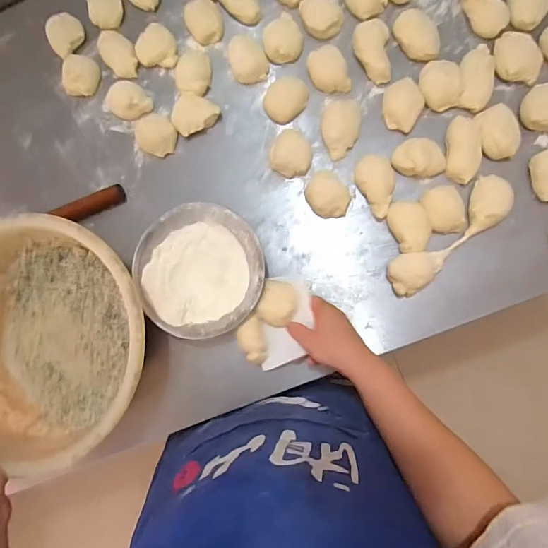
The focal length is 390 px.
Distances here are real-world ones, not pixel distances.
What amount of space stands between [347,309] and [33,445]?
48.4 centimetres

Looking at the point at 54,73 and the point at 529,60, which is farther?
the point at 54,73

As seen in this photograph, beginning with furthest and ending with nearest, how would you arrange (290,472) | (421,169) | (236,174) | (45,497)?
(45,497) > (236,174) > (421,169) > (290,472)

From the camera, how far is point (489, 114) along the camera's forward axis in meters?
0.54

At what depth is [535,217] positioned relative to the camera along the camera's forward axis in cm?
55.1

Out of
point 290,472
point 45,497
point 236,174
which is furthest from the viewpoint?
point 45,497

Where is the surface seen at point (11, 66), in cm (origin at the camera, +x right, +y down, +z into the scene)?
(-43.1, -34.2, 64.5)

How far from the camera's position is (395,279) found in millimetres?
552

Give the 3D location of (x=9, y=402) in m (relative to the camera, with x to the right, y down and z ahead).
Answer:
(-0.403, 0.195, 0.599)

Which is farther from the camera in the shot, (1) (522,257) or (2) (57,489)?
(2) (57,489)

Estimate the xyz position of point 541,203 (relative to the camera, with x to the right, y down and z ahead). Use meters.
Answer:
(0.377, -0.099, 0.553)

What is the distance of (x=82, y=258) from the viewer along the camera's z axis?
1.880 feet

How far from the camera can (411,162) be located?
0.55 m

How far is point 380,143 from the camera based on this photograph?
58.9 centimetres

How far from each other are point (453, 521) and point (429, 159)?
425 mm

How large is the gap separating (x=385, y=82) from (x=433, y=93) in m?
0.07

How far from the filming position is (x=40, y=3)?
633mm

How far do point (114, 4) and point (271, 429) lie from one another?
2.269 feet

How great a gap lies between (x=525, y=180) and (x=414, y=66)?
0.757 ft

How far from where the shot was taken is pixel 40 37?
0.64 m

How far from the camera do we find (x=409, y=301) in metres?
0.57

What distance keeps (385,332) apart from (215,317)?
248 mm

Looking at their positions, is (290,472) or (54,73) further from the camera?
(54,73)
